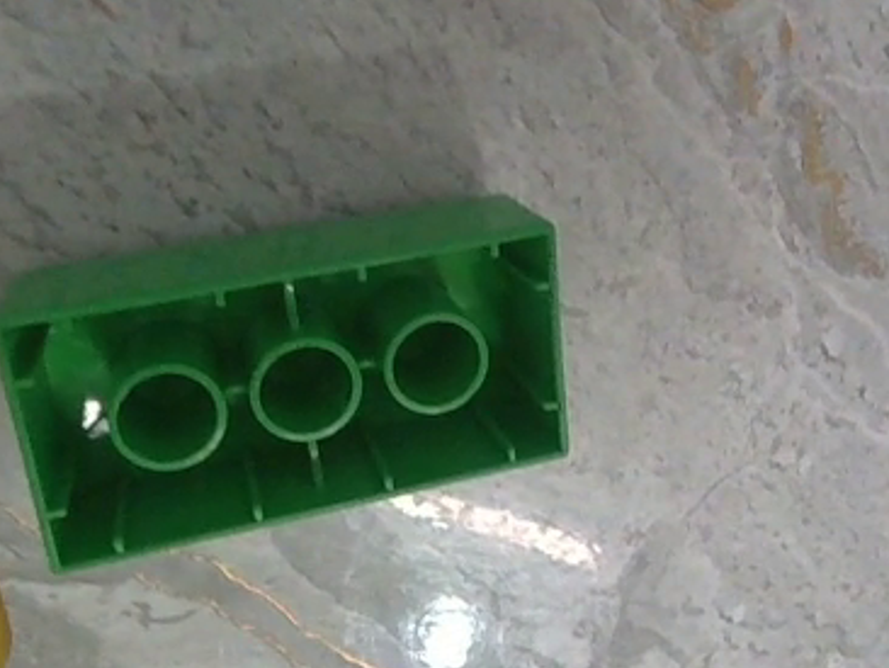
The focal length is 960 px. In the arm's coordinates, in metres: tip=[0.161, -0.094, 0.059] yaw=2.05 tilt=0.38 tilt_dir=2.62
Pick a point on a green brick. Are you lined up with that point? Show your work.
Green brick: pixel (222, 387)
Spot straight below the gripper: (401, 480)
Error right in the picture ≈ -0.021 m
Error up in the picture ≈ 0.013 m
Picture right, in the arm's axes = (cos(yaw), sin(yaw)) = (cos(2.05), sin(2.05)) = (-0.461, 0.887)
Picture up, in the arm's axes = (-sin(yaw), cos(yaw)) = (-0.887, -0.461)
Move = error right × picture right + error up × picture up = -0.021 × (-0.461, 0.887) + 0.013 × (-0.887, -0.461) = (-0.002, -0.025) m
Goal = tip + move = (0.161, -0.094) + (-0.002, -0.025) = (0.159, -0.119) m
Length of the move = √((-0.002)² + (-0.025)²) = 0.025 m
Lined up (within 0.02 m)? 0.025 ≥ 0.02, so no
